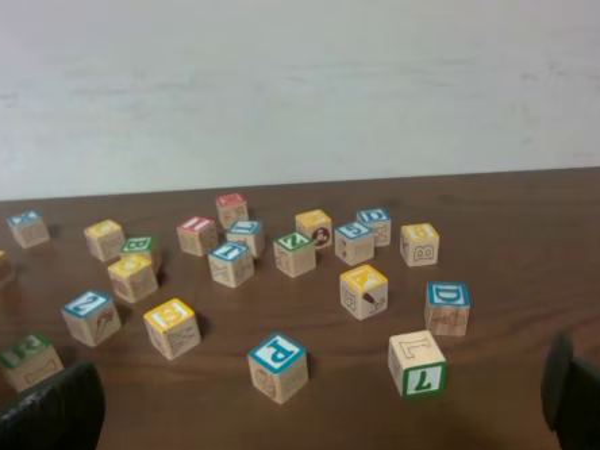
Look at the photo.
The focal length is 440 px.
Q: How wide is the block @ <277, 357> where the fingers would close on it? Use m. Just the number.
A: 0.042
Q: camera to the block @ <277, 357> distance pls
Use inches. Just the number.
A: 11.6
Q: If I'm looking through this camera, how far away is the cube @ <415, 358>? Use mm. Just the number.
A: 290
